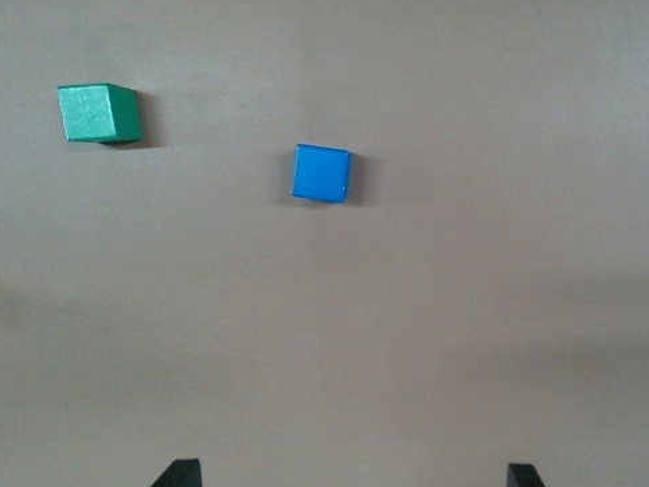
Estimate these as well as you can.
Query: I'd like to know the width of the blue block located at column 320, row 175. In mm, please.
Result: Roughly 51 millimeters.
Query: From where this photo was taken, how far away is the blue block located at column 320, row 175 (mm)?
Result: Approximately 499 millimeters.
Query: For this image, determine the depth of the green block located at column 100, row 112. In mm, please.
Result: Looks like 497 millimeters.
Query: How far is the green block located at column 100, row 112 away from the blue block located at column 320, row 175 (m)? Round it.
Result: Close to 0.22 meters.
